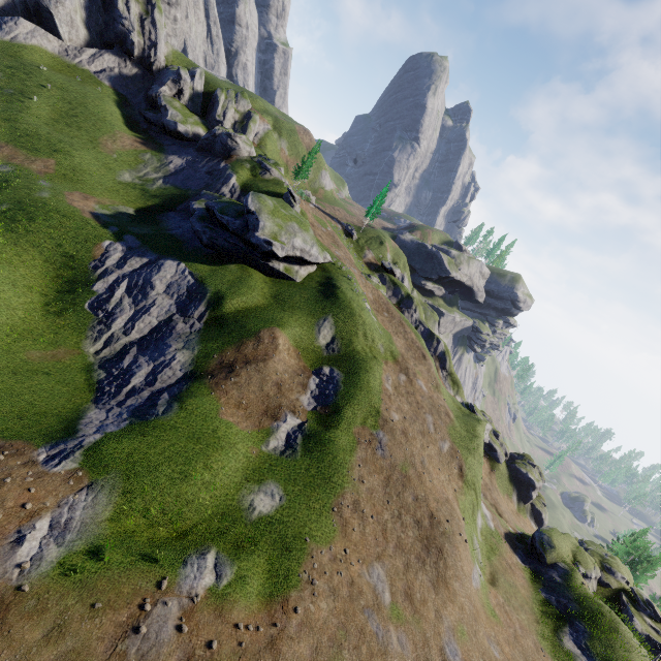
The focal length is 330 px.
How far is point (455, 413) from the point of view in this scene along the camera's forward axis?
37375 millimetres

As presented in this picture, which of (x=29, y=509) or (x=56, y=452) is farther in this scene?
(x=56, y=452)

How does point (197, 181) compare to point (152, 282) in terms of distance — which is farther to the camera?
point (197, 181)

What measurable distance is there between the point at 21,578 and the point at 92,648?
3780 millimetres

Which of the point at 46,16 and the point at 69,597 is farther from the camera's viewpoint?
the point at 46,16

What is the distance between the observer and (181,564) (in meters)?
15.0

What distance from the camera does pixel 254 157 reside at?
5262 centimetres

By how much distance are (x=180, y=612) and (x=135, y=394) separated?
15249 millimetres

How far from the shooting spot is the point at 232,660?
42.1 ft

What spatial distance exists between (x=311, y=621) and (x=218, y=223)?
35.9m

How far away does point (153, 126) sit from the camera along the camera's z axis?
54500 millimetres

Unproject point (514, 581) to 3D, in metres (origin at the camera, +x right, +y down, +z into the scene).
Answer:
(15.59, 21.27, 27.95)

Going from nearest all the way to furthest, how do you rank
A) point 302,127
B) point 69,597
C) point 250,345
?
point 69,597 < point 250,345 < point 302,127

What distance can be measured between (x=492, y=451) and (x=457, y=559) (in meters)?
29.5

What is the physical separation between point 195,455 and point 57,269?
24.6m

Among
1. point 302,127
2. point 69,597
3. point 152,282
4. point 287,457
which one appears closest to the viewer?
point 69,597

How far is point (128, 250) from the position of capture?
34.0 metres

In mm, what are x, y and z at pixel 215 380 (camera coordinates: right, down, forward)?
(-9081, 3950, 26062)

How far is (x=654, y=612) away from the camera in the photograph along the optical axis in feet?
106

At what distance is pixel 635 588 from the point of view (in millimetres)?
34750

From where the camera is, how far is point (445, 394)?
39781 millimetres

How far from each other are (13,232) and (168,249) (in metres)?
12.7

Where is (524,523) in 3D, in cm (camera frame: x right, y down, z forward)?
(2770, 2756, 4728)
